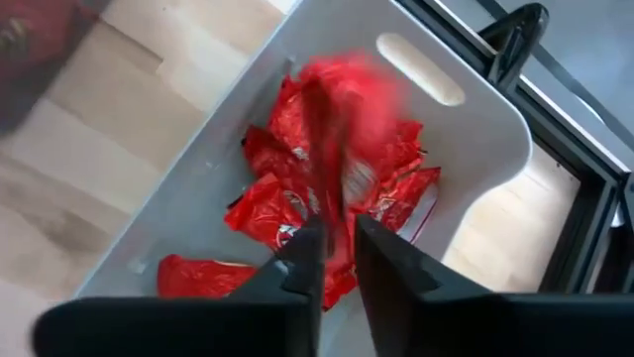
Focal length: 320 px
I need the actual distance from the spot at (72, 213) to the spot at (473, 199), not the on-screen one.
I'd say 22.3 centimeters.
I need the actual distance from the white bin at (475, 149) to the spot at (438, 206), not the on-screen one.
I'd say 4.0 centimeters.
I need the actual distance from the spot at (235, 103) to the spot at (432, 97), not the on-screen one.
I'd say 11.2 centimeters.
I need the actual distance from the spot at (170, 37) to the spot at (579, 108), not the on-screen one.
I'd say 190.4 centimeters.
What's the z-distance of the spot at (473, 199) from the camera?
Maybe 18.2 centimeters.
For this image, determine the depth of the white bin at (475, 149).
Roughly 18.6 centimeters from the viewpoint.
